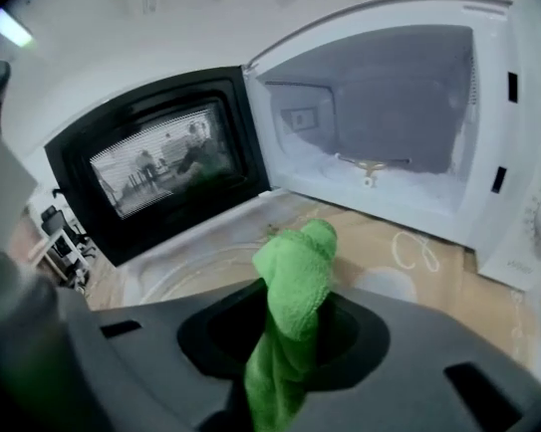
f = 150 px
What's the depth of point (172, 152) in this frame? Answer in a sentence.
The depth of point (172, 152) is 20.6 centimetres.

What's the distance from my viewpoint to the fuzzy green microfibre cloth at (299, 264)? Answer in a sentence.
The camera's distance to the fuzzy green microfibre cloth at (299, 264) comes out to 8.8 centimetres.

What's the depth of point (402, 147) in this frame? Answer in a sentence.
In camera coordinates, point (402, 147) has a depth of 23.3 centimetres.

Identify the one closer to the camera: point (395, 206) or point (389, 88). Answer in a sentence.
In the depth comparison of point (395, 206) and point (389, 88), the closer one is point (395, 206).

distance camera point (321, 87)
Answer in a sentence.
Point (321, 87) lies at roughly 27.6 centimetres from the camera.

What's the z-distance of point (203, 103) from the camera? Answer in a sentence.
The depth of point (203, 103) is 18.9 centimetres.

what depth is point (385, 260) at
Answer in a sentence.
The distance from the camera to point (385, 260) is 13.3 centimetres.

